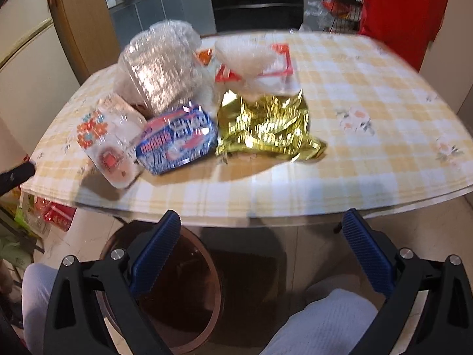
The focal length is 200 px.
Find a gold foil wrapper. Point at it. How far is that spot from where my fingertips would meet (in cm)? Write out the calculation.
Where the fingertips would meet: pixel (264, 211), depth ≈ 12.9 cm
Gold foil wrapper: pixel (271, 123), depth ≈ 27.3 cm
Ahead = object depth - fingertip depth = 27.3 - 12.9 = 14.4 cm
Right of the fingertips ≈ 1.2 cm
Down from the fingertips ≈ -8.0 cm
Distance = √(ahead² + right² + down²) = √(14.4² + 1.2² + (-8.0)²) = 16.5 cm
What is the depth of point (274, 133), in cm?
26.4
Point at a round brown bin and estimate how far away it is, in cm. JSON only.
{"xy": [182, 306], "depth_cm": 39.9}
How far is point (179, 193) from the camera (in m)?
0.228
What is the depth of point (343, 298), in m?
0.191
